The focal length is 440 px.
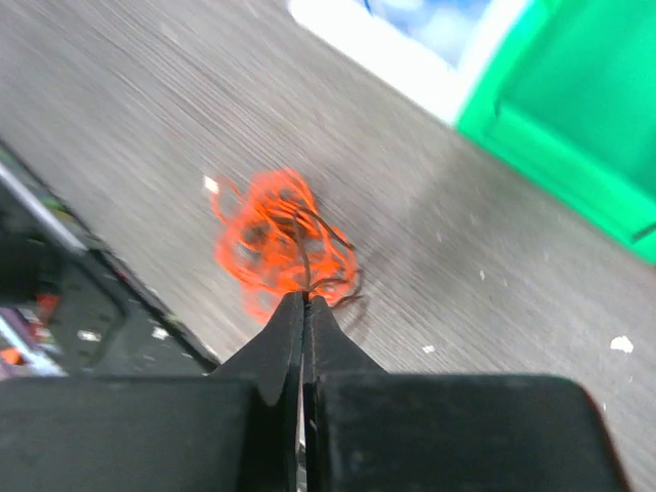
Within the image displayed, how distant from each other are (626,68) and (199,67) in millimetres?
272

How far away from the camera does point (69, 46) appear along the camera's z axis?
1.188 ft

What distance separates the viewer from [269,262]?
0.32 m

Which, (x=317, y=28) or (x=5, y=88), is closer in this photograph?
(x=317, y=28)

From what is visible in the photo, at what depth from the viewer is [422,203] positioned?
0.28 meters

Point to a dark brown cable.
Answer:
(300, 259)

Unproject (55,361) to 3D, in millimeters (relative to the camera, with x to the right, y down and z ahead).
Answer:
(-237, 100, 373)

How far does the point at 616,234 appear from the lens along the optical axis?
22.3cm

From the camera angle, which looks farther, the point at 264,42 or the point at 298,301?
the point at 264,42

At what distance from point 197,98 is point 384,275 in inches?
7.47

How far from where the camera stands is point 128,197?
35.2 cm

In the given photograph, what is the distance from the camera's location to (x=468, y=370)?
279 mm

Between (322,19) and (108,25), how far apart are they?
20.2 cm

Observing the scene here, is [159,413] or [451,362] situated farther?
[451,362]

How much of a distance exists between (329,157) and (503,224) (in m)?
0.12

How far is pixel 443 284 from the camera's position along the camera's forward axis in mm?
281

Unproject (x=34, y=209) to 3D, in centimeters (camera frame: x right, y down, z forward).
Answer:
(-25.8, -3.2, 37.7)

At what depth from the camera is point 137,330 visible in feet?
1.16
